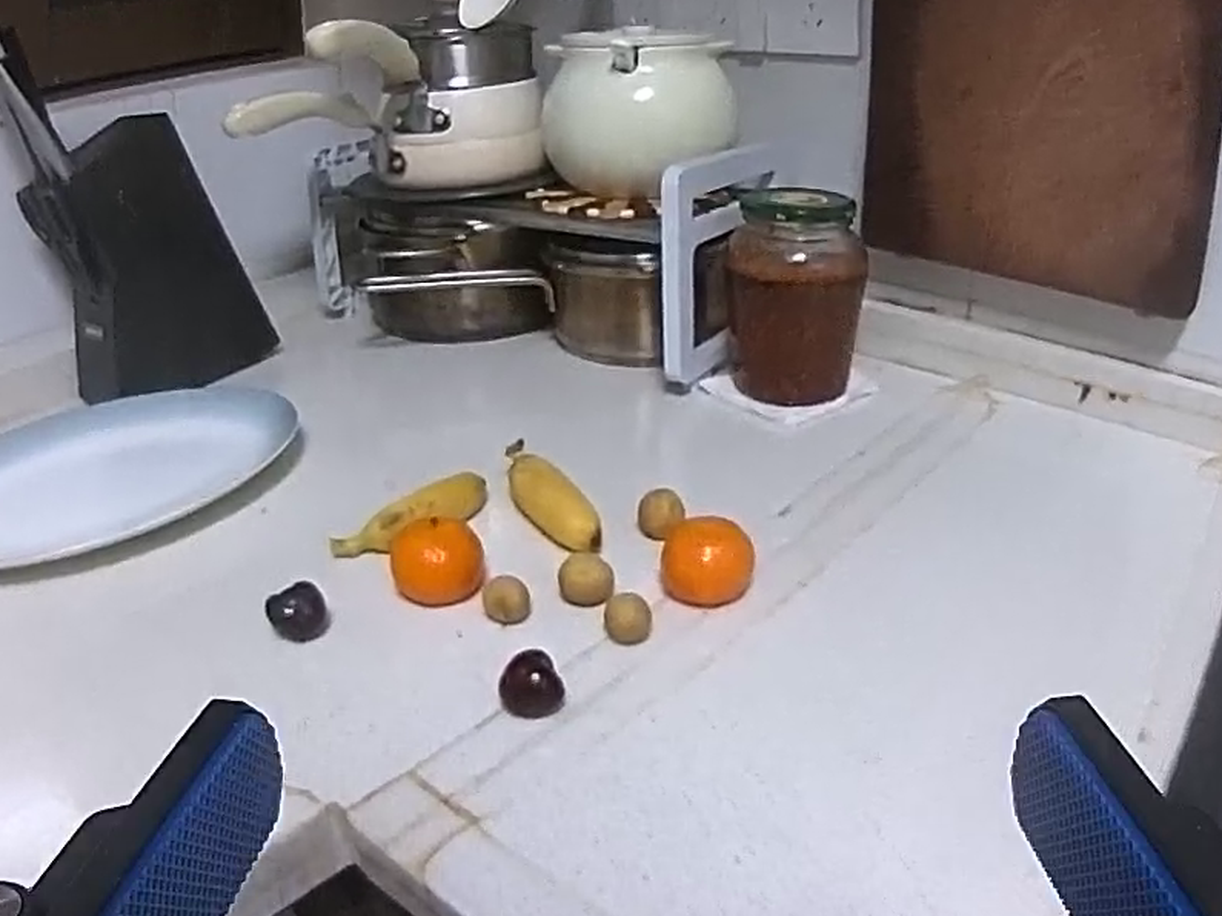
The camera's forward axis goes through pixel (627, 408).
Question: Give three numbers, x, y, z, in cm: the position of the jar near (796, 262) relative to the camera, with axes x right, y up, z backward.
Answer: (10.4, 11.7, -63.3)

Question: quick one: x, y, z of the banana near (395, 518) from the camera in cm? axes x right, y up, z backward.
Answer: (-13.4, -4.6, -50.0)

